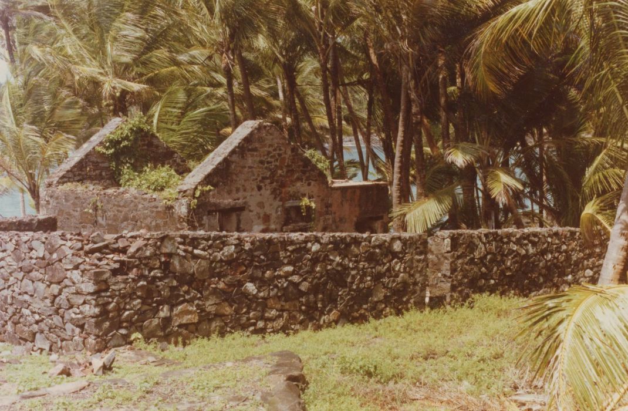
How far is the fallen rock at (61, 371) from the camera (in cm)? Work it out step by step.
Edges: (48, 372), (71, 373)
Physical size ≈ 23.5 cm
Apparent size = √((71 − 48)² + (373 − 372)²) = 23 px
Focal length ≈ 620 px
Distance = focal length × physical size / apparent size = 620 × 23.5 / 23 = 633.5 cm
